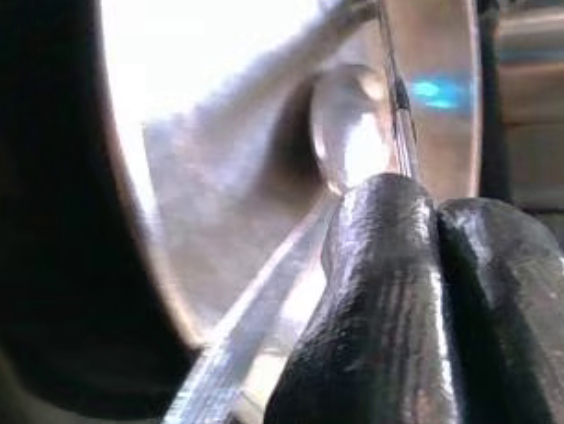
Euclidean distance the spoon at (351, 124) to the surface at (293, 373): 17 cm
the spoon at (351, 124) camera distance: 22 cm
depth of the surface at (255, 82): 20 cm
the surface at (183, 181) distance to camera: 17 cm
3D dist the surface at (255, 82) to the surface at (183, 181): 4 cm
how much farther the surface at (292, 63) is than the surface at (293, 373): 15 cm
